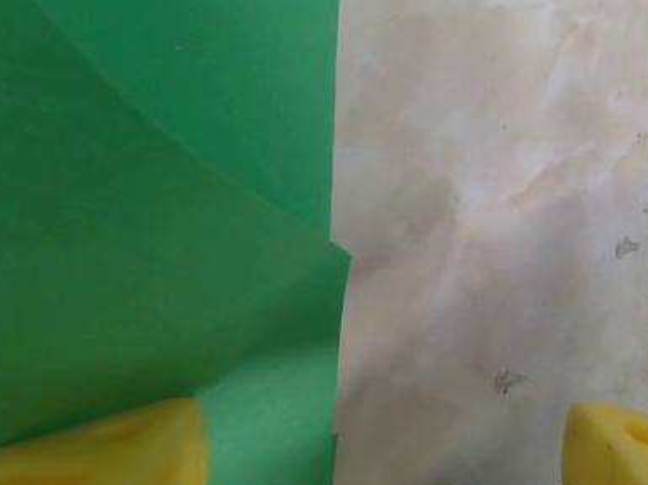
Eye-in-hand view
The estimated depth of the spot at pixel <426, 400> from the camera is 134 millimetres.
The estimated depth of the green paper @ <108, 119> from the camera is 74 millimetres.
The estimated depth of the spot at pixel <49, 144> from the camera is 71 millimetres.
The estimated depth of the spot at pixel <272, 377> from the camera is 103 millimetres.
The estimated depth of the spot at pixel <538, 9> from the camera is 120 millimetres.
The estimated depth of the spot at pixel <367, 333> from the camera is 117 millimetres.
